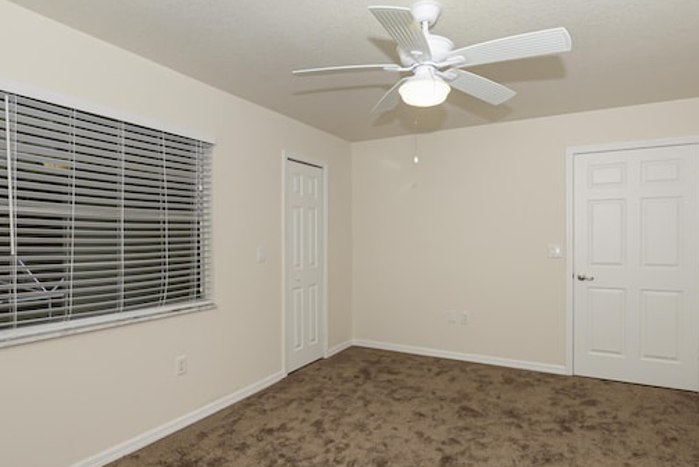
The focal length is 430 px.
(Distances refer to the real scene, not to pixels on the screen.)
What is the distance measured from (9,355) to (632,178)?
14.7ft

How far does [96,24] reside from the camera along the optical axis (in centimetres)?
235

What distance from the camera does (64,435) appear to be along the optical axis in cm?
232

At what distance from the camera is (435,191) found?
4.52 meters

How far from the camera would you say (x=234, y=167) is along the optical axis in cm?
343

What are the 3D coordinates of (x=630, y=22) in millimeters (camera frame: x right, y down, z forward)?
(1457, -1089, 2191)

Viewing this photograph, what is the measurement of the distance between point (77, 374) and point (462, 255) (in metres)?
3.36

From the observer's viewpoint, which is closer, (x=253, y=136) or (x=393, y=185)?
(x=253, y=136)

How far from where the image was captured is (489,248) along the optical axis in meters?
4.22

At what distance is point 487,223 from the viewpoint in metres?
4.23

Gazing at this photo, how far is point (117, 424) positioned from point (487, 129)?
3.86 m

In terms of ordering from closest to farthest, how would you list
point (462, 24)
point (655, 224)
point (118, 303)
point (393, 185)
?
point (462, 24) < point (118, 303) < point (655, 224) < point (393, 185)

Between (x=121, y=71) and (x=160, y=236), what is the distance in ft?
3.39

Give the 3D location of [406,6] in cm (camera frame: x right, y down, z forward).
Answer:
(28, -109, 207)

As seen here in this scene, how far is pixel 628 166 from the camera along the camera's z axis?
11.9 feet

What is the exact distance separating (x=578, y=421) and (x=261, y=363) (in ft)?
8.16

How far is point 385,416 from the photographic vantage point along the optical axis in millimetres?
3047

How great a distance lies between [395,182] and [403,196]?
0.19 m

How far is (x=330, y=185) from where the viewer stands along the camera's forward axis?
4634 millimetres

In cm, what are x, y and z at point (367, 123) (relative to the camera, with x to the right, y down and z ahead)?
(18, -106, 414)

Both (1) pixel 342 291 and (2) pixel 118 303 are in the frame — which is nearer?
(2) pixel 118 303

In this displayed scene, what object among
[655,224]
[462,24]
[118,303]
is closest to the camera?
[462,24]

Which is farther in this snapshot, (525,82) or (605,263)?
(605,263)
